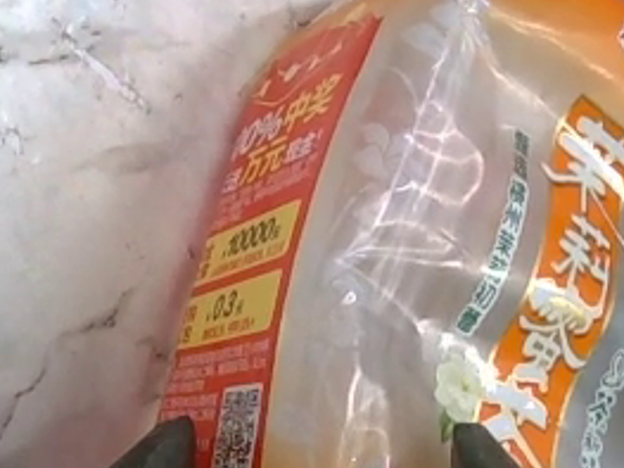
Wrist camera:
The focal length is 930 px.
Between point (150, 29) and point (447, 143), the lens is nearest to point (447, 143).
The depth of point (84, 454) is 16.9 centimeters.
Point (24, 367) and point (32, 207) are 2.7 centimeters apart.
Taking depth into account, point (577, 345) and point (447, 143) are 4.2 centimeters apart.
Looking through the camera, point (24, 367) is about 16.2 centimeters away.
In camera coordinates, point (32, 207) has a depth of 16.3 centimeters.
Point (577, 345) lies at roughly 15.9 centimeters from the camera.
